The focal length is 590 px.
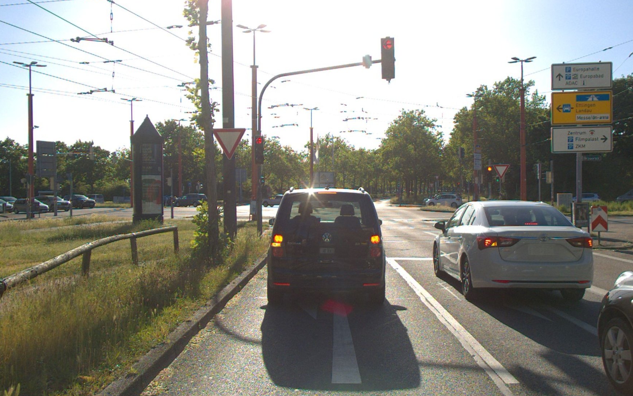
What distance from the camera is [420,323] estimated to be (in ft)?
23.5

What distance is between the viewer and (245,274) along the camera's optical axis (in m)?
10.6

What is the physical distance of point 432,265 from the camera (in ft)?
44.4

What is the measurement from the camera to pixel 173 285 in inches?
329

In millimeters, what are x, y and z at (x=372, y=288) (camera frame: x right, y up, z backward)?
(764, -1176, -8019)

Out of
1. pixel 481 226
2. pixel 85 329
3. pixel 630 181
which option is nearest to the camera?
pixel 85 329

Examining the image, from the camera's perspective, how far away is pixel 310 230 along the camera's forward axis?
26.4 feet

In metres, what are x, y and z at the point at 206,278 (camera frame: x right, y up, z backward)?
(-1.74, -1.22, -9.36)

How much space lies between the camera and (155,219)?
30.2 m

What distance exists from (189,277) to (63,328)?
380 cm

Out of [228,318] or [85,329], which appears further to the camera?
[228,318]

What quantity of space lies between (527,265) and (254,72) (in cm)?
3402

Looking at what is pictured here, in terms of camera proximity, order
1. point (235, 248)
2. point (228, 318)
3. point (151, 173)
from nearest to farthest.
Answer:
point (228, 318)
point (235, 248)
point (151, 173)

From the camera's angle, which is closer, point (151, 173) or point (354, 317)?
point (354, 317)

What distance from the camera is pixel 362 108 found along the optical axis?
36.5 metres

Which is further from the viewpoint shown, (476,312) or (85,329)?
(476,312)

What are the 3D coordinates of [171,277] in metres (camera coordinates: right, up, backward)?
(-2.24, -1.17, -9.11)

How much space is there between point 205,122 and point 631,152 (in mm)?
63458

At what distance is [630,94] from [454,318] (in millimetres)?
66522

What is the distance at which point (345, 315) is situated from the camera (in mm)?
7630

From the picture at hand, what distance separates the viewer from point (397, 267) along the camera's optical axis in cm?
1282

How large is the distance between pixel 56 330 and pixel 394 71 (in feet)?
43.6

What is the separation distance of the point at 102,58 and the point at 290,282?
16.3 meters
